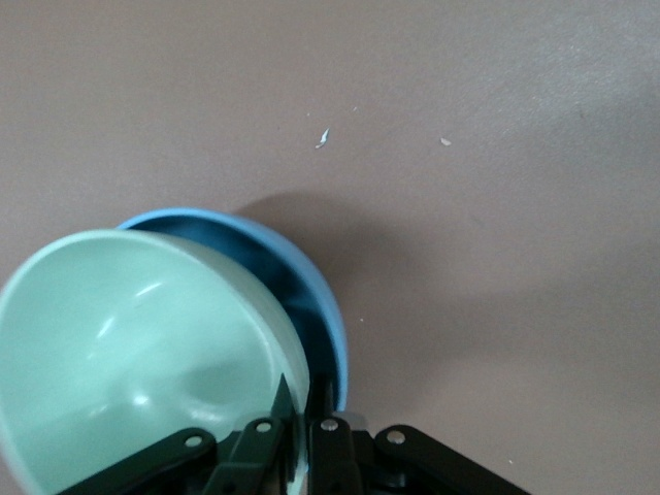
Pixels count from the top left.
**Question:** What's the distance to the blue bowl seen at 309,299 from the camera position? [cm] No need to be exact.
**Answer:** About 19 cm

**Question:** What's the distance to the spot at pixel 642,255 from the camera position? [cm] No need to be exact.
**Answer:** About 17 cm

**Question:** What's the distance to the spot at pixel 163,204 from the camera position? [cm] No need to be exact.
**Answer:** About 21 cm

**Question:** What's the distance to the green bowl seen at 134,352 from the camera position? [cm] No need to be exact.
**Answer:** About 18 cm

